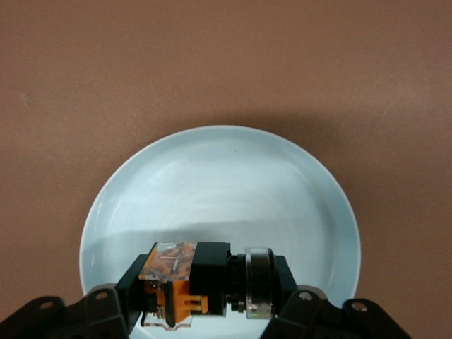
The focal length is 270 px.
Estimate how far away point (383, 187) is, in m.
0.200
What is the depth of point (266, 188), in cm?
18.7
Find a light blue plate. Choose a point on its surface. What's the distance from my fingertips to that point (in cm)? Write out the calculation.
Where the fingertips would meet: pixel (211, 275), depth ≈ 16.4 cm
Light blue plate: pixel (241, 186), depth ≈ 18.8 cm
Forward = object depth - fingertip depth = 18.8 - 16.4 = 2.4 cm
Right of the fingertips ≈ 1.9 cm
Down from the fingertips ≈ -5.2 cm
Distance = √(forward² + right² + down²) = √(2.4² + 1.9² + (-5.2)²) = 6.0 cm
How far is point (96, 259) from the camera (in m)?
0.181
